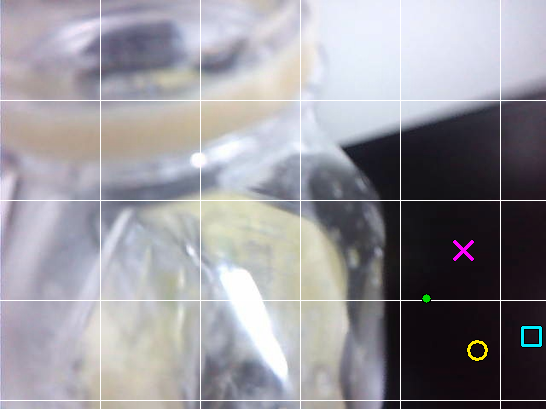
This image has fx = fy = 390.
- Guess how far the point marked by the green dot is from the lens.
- ~19.8 cm
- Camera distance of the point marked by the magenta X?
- ~19.4 cm
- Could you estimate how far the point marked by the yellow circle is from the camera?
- ~18.8 cm
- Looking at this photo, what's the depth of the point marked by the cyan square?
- ~18.1 cm
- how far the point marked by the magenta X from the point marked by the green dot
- ~3.1 cm
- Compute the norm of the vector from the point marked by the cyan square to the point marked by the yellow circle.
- ~2.5 cm
